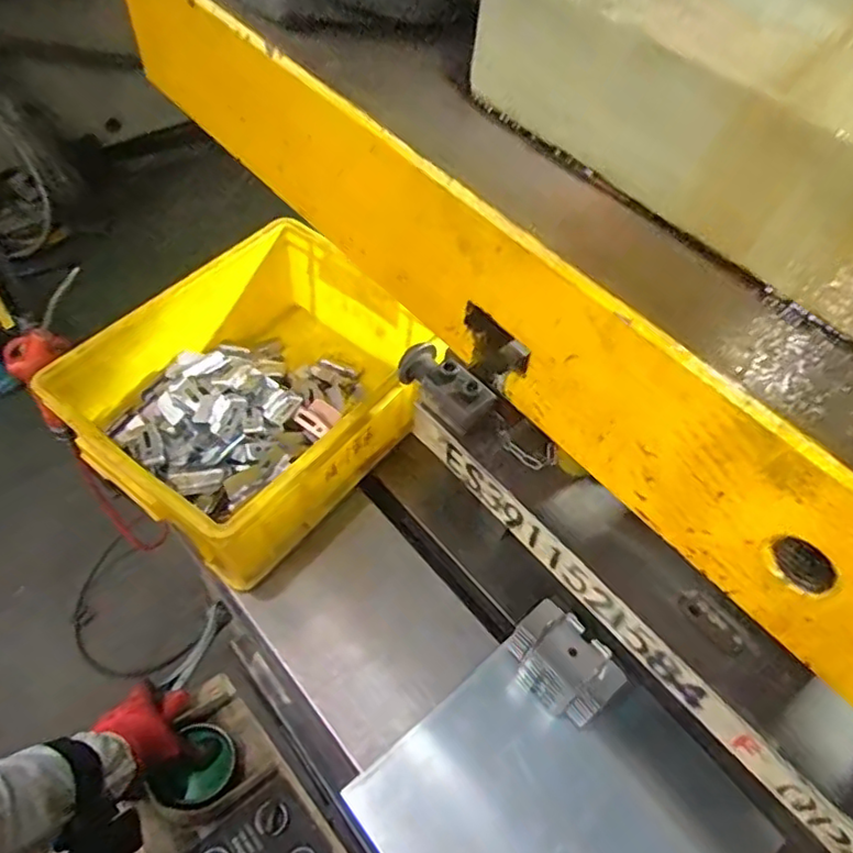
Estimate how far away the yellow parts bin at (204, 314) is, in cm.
70.0
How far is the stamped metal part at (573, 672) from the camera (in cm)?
58.9
